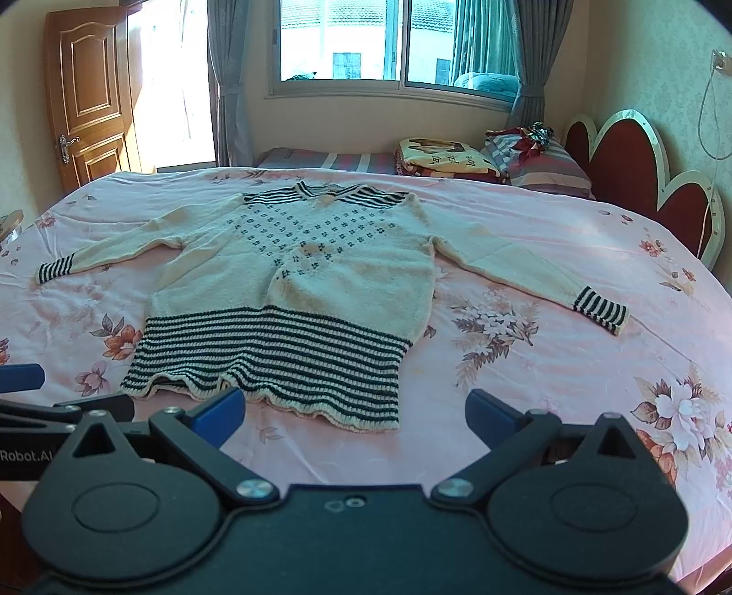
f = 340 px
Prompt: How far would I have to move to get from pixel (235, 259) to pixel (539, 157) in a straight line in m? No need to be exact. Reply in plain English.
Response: That's roughly 1.5 meters.

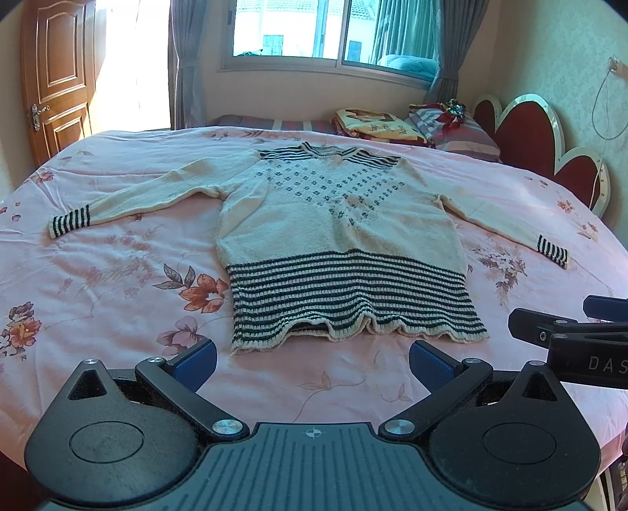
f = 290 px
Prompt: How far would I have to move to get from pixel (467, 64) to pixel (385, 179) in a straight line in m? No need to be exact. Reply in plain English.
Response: That's roughly 2.1 meters.

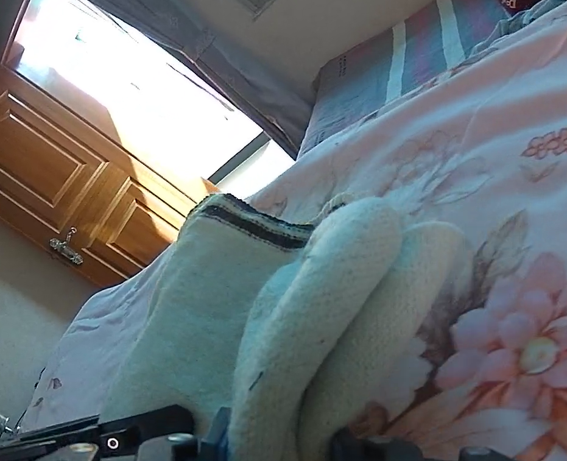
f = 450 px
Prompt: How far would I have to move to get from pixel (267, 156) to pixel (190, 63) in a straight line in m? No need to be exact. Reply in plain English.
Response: That's roughly 1.2 meters.

